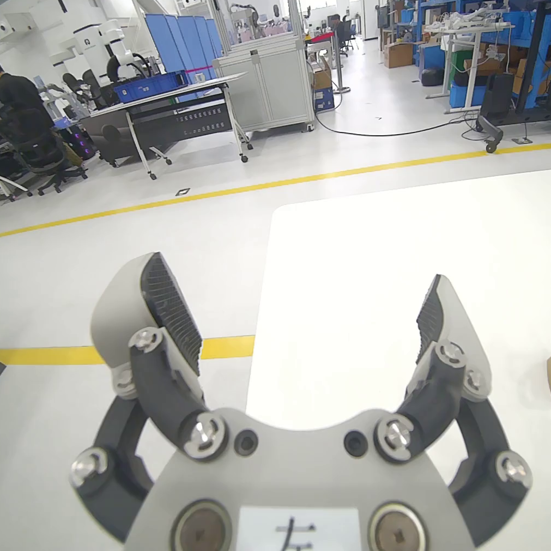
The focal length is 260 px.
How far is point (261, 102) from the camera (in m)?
2.73
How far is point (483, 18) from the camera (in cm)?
228.5
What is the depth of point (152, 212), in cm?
208.2
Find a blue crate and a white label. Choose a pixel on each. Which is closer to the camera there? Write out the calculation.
Blue crate: at (133, 90), depth ≈ 220.1 cm
White label: at (264, 527), depth ≈ 4.7 cm
Comparison: 4.7 < 220.1
Answer: white label
